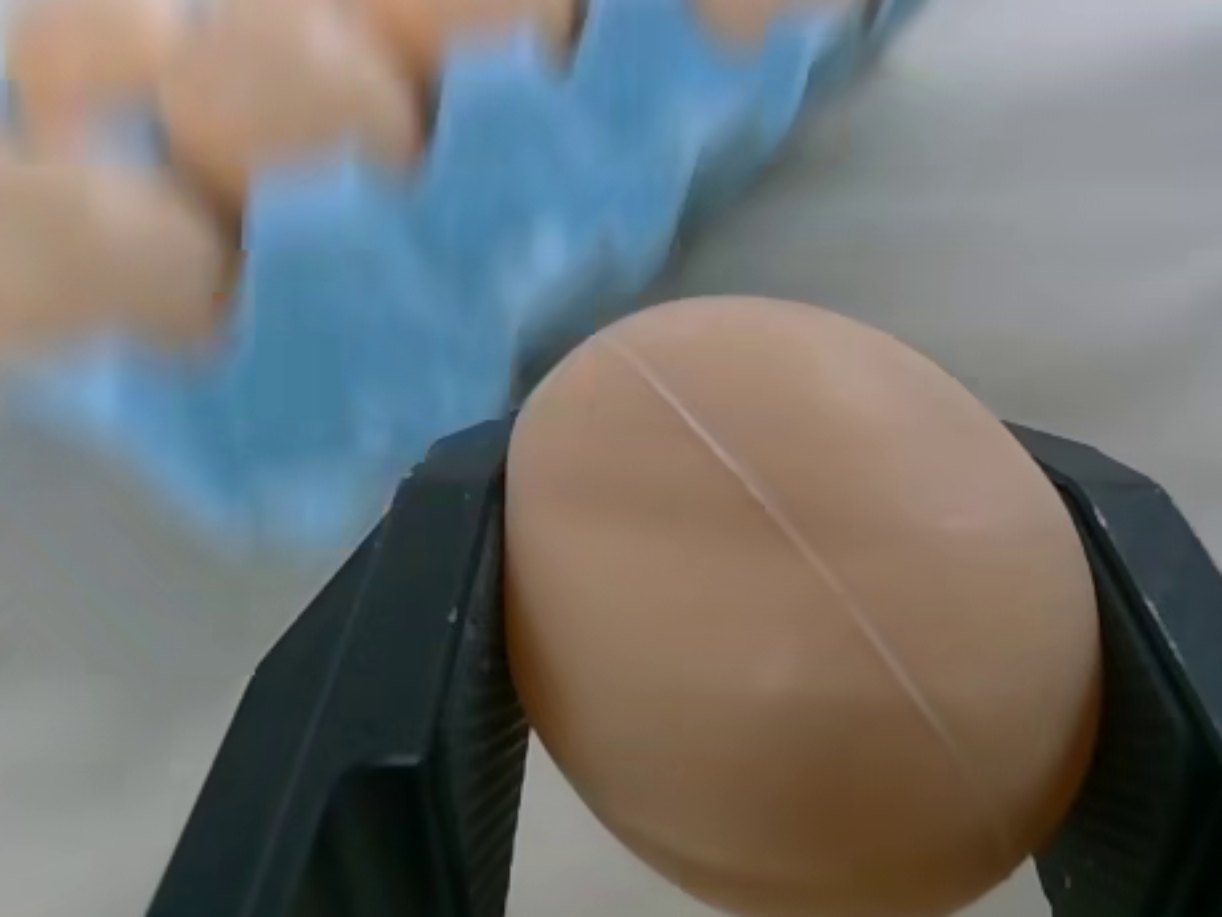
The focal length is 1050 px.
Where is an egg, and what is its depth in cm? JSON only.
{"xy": [800, 583], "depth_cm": 6.6}
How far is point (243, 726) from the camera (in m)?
0.06
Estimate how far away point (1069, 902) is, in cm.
7.1
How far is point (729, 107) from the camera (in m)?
0.21
